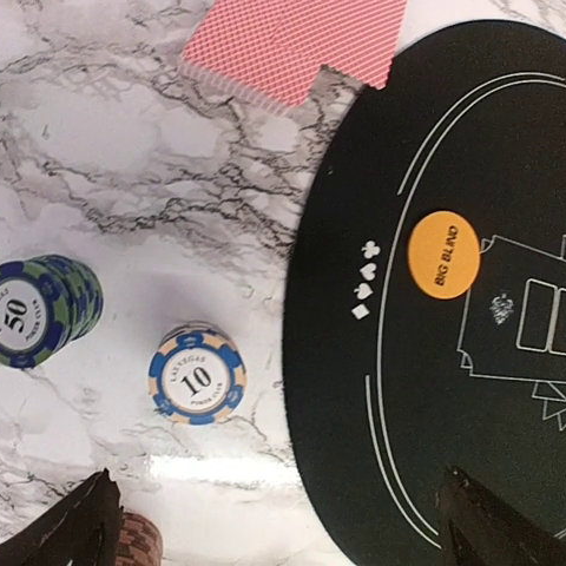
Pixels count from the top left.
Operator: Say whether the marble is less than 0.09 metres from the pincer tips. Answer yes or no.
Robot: No
